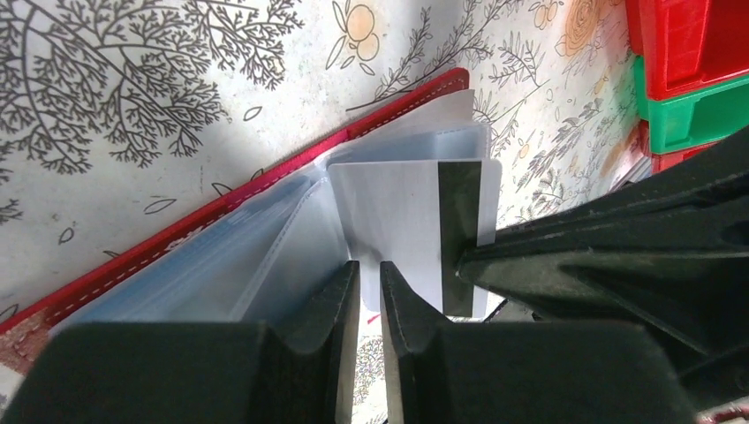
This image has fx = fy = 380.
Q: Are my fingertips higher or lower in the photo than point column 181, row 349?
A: higher
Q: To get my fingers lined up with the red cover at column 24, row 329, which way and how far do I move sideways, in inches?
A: 3.0in left
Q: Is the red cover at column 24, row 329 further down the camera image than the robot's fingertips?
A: yes
